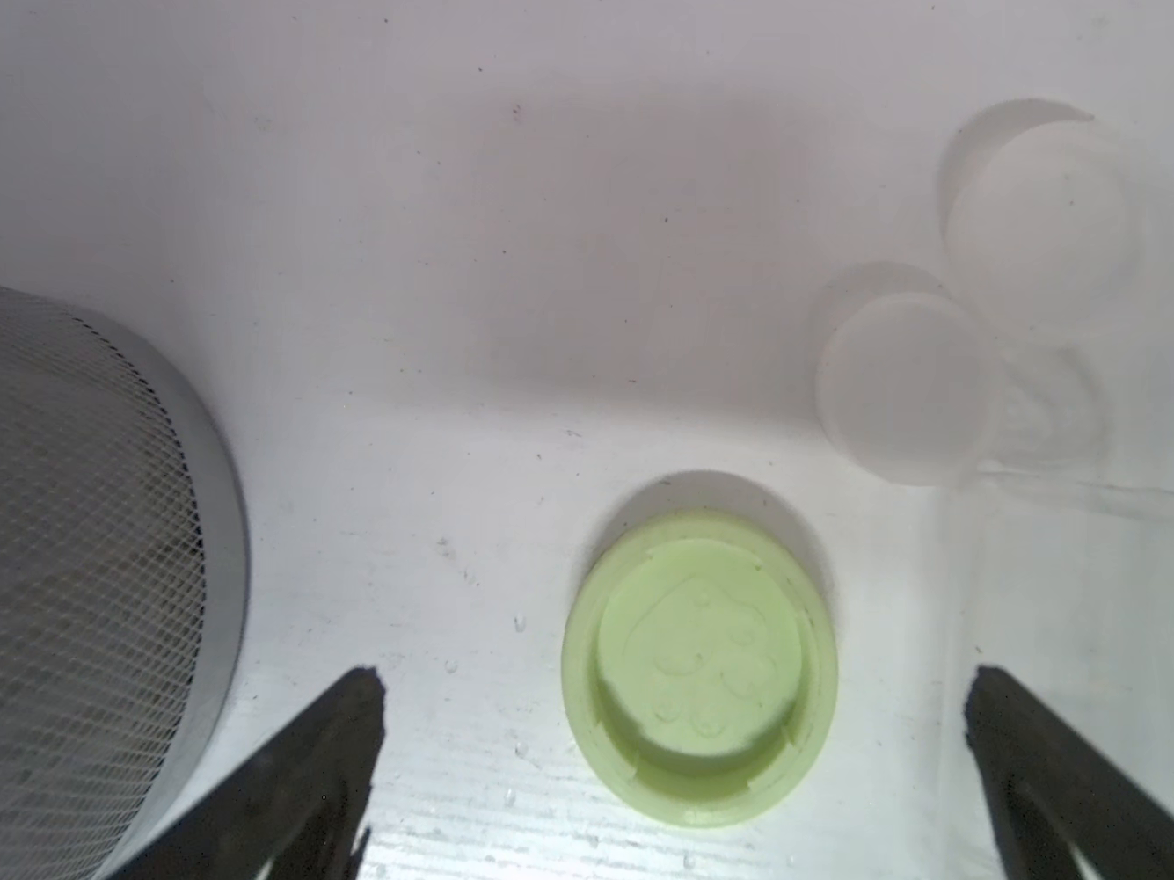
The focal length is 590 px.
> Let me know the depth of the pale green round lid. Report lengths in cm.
Roughly 17.8 cm.
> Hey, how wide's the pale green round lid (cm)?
Roughly 7.9 cm.
